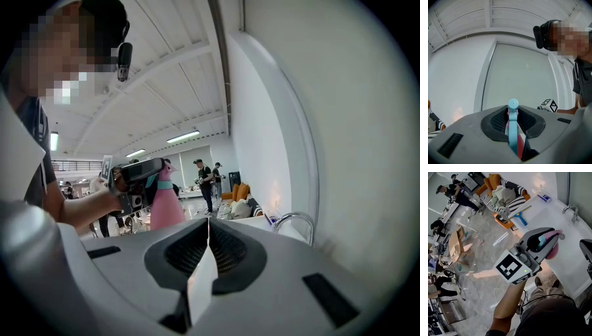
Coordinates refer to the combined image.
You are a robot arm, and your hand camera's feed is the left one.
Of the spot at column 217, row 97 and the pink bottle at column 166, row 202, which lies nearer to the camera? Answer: The pink bottle at column 166, row 202.
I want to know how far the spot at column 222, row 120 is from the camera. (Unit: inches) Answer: 117.6 in.
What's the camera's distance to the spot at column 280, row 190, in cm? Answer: 55.4 cm.
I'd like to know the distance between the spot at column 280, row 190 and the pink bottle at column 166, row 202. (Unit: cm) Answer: 66.6 cm.
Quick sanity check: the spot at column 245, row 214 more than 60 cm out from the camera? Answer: Yes.
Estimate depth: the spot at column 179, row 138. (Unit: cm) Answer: 295.9 cm.
